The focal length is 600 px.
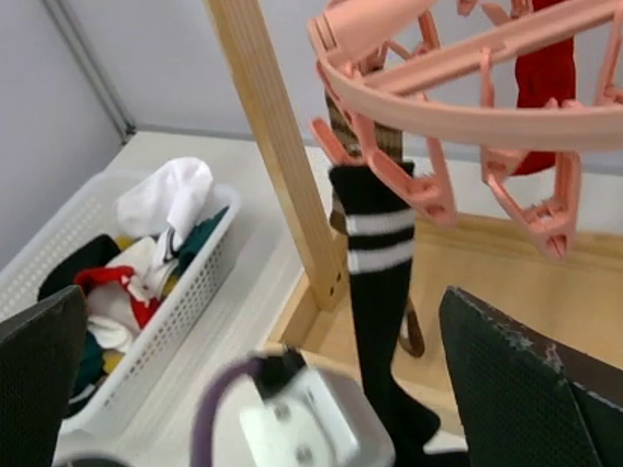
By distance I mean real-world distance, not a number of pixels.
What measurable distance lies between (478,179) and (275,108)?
0.38 meters

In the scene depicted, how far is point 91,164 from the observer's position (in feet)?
3.59

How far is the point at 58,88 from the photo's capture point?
1.00 m

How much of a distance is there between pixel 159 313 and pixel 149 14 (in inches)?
20.44

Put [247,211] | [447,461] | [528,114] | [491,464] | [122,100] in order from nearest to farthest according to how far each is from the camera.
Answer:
[491,464]
[528,114]
[447,461]
[247,211]
[122,100]

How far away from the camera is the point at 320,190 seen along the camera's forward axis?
852 mm

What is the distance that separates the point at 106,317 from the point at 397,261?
49.7 centimetres

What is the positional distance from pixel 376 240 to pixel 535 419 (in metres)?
0.20

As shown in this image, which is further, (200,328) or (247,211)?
(247,211)

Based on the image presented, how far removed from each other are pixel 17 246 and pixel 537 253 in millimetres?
812

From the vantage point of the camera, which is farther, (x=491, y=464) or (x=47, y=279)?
(x=47, y=279)

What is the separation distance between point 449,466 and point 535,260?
1.280ft

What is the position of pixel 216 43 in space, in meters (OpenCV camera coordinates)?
(-0.146, -0.291, 0.891)

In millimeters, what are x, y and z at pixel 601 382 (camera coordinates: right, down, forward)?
(43, 22, 92)

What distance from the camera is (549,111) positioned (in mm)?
207

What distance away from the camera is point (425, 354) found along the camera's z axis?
632 mm

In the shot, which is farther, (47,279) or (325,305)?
(47,279)

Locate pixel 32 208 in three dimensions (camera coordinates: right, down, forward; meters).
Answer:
(-0.482, -0.043, 0.997)

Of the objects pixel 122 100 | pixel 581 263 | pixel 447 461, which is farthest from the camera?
pixel 122 100

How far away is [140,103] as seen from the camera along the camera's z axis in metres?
1.08

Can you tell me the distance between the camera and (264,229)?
82.7 cm

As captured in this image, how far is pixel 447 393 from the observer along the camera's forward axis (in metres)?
0.55

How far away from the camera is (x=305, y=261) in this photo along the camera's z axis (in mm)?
638
